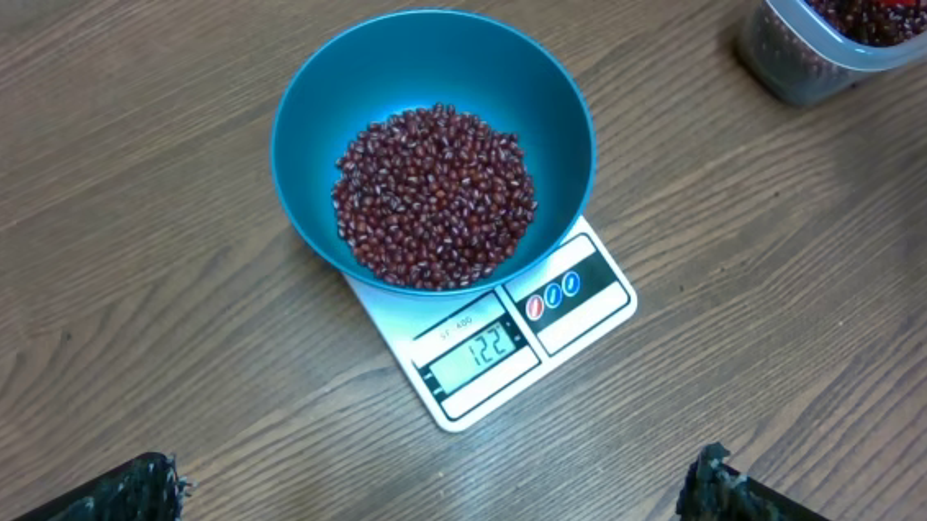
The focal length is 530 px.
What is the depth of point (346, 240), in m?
0.320
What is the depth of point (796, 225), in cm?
37.6
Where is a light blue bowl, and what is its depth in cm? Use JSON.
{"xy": [420, 58], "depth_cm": 32.2}
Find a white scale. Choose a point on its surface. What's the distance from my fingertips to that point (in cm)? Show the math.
Where the fingertips would meet: at (432, 484), depth ≈ 9.5 cm
White scale: at (477, 344), depth ≈ 33.1 cm
Ahead = object depth - fingertip depth = 33.1 - 9.5 = 23.6 cm
Right of the fingertips ≈ 2.5 cm
Down from the fingertips ≈ -0.4 cm
Straight-line distance = √(ahead² + right² + down²) = √(23.6² + 2.5² + (-0.4)²) = 23.7 cm
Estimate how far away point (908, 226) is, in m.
0.378
